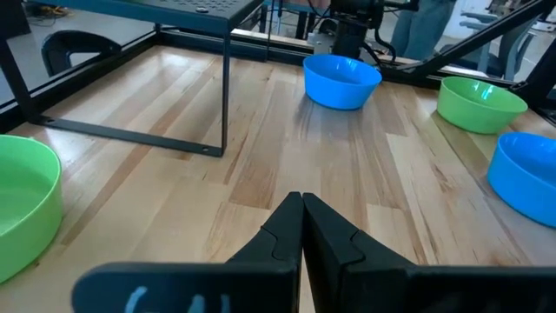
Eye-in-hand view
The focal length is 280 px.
Query: Depth to the point at (93, 104), please. Report lengths in mm. Format: JSON
Result: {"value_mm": 341}
Query: I need to know which of the point at (527, 203) and the point at (506, 97) is farther from the camera. Format: JSON
Result: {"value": "point at (506, 97)"}
Query: Let me check the distance from the point at (277, 153) to the point at (522, 144). Report lengths in mm. Format: JSON
Result: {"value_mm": 291}
Query: Estimate the real-world distance between the point at (213, 23) and the point at (506, 97). Report lengths in mm. Format: JSON
Result: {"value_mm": 463}
Query: How far away from the viewer does the point at (522, 144) sit in mm? Format: JSON
Result: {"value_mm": 330}
Query: When you look at this photo, can you tell me which of the two, the point at (213, 23) or the point at (413, 84), is positioned farther away from the camera that took it? Format: JSON
Result: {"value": "point at (413, 84)"}
Query: What distance separates the point at (277, 153) from the camera in mm? Format: JSON
Result: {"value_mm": 314}
